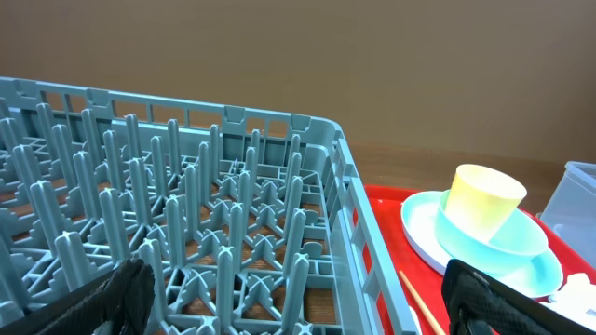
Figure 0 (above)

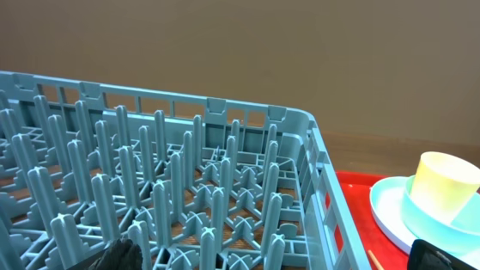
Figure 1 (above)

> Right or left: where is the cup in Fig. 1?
right
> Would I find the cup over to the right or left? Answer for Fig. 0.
right
